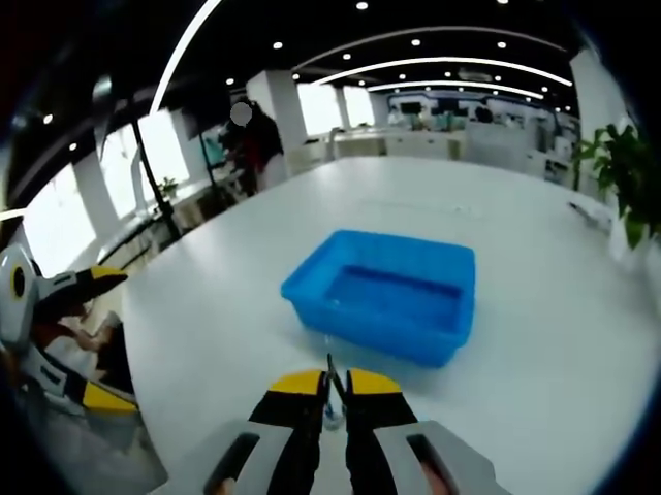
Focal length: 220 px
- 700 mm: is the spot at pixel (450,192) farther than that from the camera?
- no
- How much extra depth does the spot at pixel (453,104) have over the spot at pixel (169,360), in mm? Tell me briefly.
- Around 3162 mm deeper.
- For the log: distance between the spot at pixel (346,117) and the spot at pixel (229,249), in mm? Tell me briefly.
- Around 5569 mm.
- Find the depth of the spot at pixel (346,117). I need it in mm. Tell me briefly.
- Maybe 4625 mm.
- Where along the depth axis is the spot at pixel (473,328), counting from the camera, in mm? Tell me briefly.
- Looks like 185 mm.
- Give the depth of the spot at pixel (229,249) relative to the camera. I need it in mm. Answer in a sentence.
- The camera is 434 mm from the spot at pixel (229,249).
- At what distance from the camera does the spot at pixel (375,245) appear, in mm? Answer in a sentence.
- Its depth is about 260 mm.
